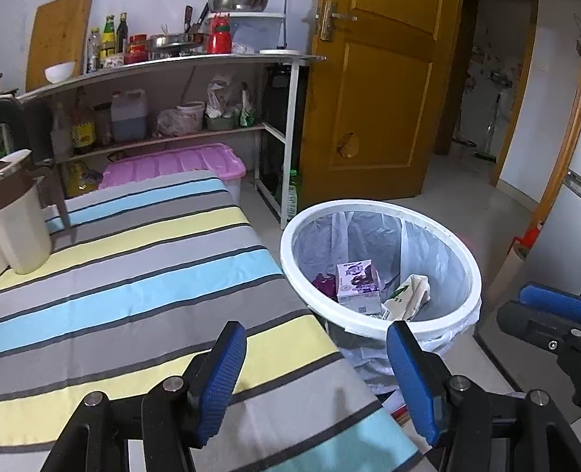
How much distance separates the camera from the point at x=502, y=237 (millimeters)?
1414 mm
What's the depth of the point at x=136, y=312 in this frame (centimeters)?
23.6 cm
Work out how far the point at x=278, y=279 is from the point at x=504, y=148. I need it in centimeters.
260.9 cm
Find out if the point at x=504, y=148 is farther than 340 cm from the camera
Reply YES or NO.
NO
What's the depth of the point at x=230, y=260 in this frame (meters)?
0.307 m
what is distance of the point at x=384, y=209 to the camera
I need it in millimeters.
420 mm
